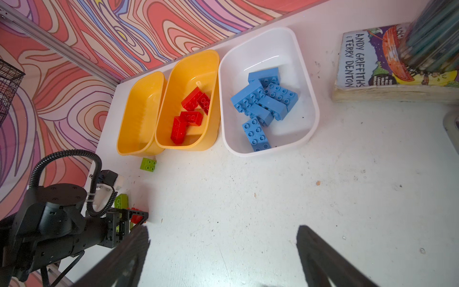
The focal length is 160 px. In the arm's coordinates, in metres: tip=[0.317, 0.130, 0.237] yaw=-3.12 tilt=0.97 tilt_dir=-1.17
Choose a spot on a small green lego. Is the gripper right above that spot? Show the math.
Small green lego: at (147, 164)
Where the gripper would land: (280, 222)
Offset right in the image: about -0.331 m
Offset up in the image: about 0.137 m
Image right, in the arm's axes = (cos(yaw), sin(yaw)) = (cos(-3.12), sin(-3.12)) = (-1.000, -0.022)
Image up, in the arm's axes = (-sin(yaw), cos(yaw)) = (0.022, -1.000)
Move = offset right * image right + offset up * image up = -0.331 * (-1.000, -0.022) + 0.137 * (0.022, -1.000) = (0.334, -0.130) m
Target = tip + move = (0.317, 0.130) + (0.334, -0.130) = (0.651, 0.000) m
Length of the move = sqrt(0.334^2 + (-0.130)^2) = 0.358 m
Lined up (within 0.02 m)? 0.358 >= 0.02, so no
